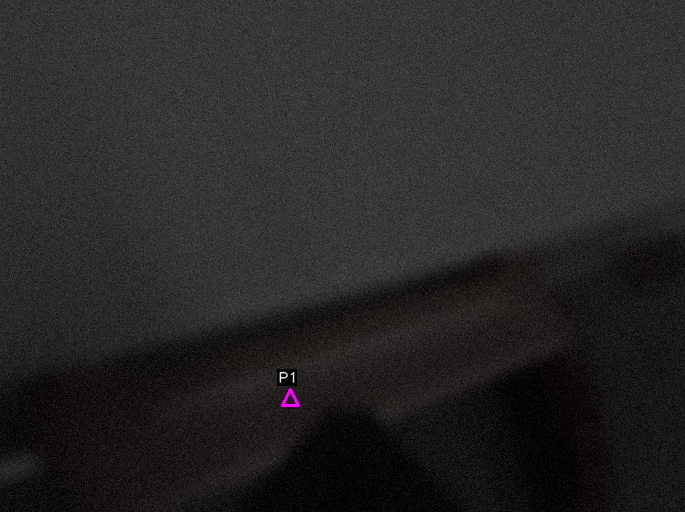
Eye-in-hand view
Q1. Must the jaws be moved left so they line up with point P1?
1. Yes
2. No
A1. 1

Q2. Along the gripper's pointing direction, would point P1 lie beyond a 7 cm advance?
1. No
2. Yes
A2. 1

